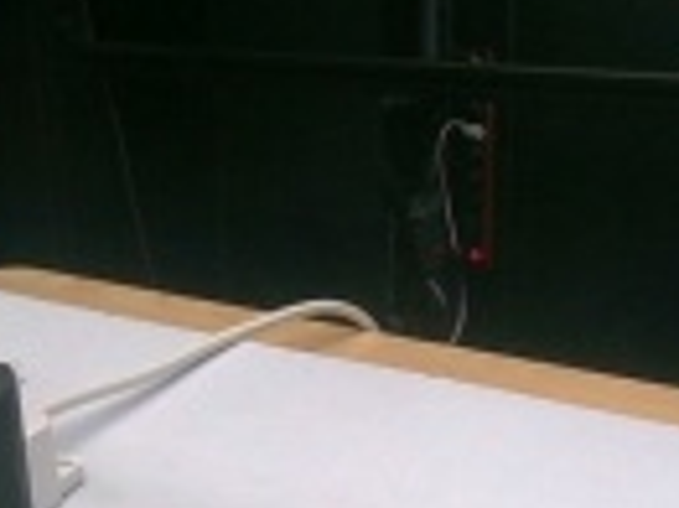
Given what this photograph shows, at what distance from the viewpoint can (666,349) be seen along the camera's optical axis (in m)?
2.098

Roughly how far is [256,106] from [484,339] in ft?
2.678

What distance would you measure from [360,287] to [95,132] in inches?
18.84

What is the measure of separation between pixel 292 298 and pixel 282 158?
0.232 meters

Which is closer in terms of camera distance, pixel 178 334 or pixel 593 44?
pixel 178 334

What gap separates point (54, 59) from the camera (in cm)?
151.4

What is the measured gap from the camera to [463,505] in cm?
39.5

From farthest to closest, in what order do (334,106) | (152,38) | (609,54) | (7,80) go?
(609,54) → (334,106) → (152,38) → (7,80)

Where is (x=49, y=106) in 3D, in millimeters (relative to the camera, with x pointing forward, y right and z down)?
(1499, -368, -187)

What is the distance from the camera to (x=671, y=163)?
2.040 meters

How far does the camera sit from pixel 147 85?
5.615 feet

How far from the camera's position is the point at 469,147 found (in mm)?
2270

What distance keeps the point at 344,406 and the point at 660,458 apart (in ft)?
0.455

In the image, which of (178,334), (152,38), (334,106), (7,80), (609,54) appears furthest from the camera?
(609,54)

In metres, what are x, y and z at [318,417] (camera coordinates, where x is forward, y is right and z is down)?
(0.479, -0.008, 0.070)

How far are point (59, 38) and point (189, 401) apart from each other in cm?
112.0

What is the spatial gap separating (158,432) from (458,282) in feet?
5.985

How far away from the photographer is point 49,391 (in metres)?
0.513

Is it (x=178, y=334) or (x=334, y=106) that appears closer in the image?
(x=178, y=334)

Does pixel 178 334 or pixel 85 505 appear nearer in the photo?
pixel 85 505

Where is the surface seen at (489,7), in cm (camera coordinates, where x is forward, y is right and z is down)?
(230.2, 30.8, -49.6)

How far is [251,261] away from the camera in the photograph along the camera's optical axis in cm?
189.1

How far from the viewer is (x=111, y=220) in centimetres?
167.4
